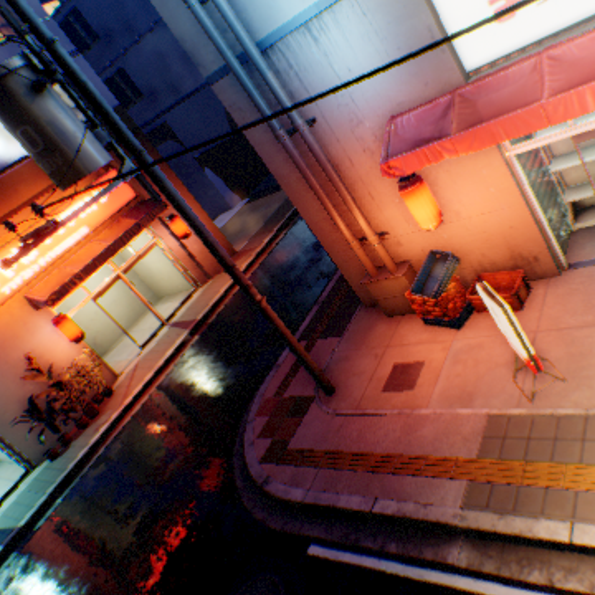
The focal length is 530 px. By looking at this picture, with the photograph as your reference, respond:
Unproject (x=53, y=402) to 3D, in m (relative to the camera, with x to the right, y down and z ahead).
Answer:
(-6.88, 2.93, 16.53)

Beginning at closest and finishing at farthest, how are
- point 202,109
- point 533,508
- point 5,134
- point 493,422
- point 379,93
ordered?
point 533,508
point 493,422
point 379,93
point 5,134
point 202,109

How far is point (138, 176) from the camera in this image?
8.25 meters

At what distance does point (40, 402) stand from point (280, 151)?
1092 cm

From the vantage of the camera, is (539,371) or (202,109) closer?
(539,371)

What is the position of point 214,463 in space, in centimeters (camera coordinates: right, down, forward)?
(-160, 330, 1131)

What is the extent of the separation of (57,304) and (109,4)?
13884 mm

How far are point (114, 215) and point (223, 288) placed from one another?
169 inches

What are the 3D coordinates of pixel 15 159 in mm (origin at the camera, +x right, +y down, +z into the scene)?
(-8437, -4269, 16869)

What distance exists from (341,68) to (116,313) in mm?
15756

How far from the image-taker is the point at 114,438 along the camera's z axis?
49.5ft

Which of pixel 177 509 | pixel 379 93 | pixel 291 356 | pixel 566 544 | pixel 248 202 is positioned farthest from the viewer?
pixel 248 202

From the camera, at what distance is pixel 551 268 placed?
8.72 metres

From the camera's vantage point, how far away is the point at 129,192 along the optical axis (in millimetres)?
18657

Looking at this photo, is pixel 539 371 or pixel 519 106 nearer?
pixel 519 106

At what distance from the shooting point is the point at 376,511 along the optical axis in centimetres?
754

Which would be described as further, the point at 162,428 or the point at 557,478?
the point at 162,428

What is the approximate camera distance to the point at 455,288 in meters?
9.19

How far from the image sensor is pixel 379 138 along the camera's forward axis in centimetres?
865

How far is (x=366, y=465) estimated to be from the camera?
830 cm

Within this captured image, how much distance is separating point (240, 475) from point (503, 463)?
17.4 ft

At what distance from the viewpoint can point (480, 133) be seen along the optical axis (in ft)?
21.9

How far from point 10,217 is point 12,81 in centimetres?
1036
